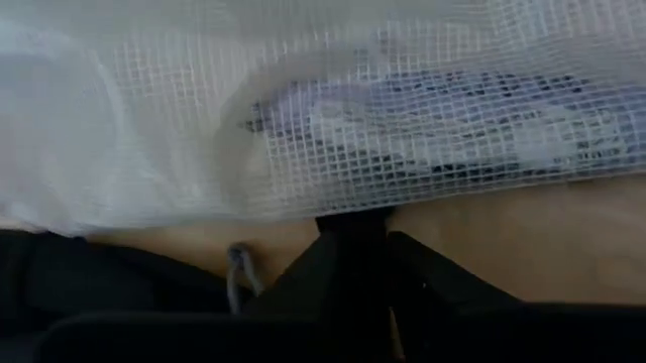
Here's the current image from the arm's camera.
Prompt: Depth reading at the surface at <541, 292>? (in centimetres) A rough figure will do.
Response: Roughly 11 cm.

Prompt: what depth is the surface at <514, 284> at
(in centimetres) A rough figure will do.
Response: Roughly 11 cm.

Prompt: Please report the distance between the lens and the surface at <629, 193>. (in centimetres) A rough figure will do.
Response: Roughly 10 cm.

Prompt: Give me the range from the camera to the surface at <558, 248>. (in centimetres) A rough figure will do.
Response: Roughly 11 cm.

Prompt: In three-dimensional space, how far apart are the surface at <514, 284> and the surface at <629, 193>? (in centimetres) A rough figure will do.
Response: Roughly 5 cm.

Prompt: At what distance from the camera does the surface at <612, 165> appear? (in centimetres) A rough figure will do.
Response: Roughly 10 cm.

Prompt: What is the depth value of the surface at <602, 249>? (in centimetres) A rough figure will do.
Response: Roughly 10 cm.

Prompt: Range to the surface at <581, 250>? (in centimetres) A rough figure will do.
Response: Roughly 11 cm.

